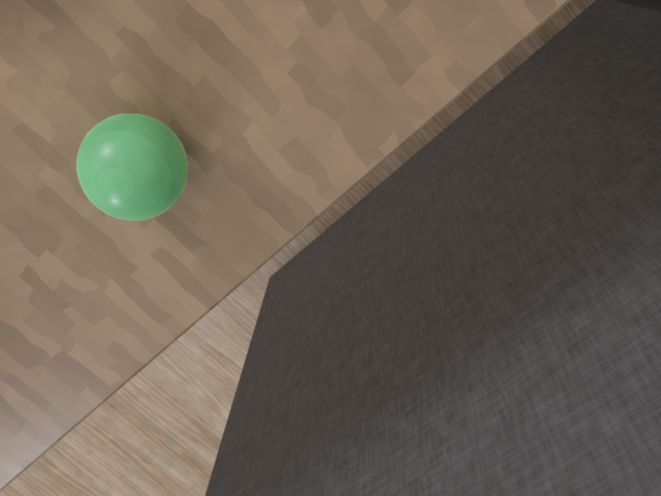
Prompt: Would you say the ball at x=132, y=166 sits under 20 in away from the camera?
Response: Yes.

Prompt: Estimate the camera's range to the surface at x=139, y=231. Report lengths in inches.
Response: 16.0 in.

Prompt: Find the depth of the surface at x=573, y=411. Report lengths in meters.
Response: 0.453 m.

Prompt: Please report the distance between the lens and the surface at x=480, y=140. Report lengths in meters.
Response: 0.989 m.

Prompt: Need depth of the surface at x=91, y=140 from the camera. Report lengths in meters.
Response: 0.337 m.

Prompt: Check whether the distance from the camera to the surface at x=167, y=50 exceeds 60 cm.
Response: No.

